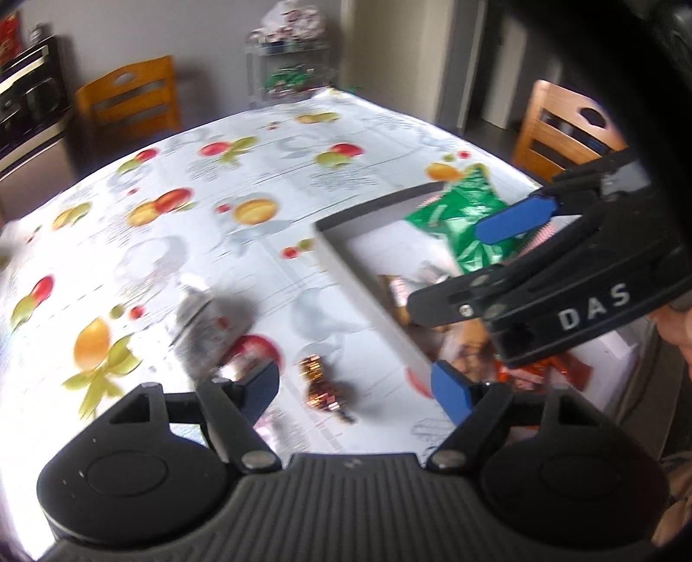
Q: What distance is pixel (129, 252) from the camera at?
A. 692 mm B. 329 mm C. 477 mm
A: B
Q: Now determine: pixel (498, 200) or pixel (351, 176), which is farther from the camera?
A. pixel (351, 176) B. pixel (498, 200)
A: A
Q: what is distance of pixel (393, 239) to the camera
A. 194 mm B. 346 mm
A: B
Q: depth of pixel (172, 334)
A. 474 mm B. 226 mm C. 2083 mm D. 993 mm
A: B
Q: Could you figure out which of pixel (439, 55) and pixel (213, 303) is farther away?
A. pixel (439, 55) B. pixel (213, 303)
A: A
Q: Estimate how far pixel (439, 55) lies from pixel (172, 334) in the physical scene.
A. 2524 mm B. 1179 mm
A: A
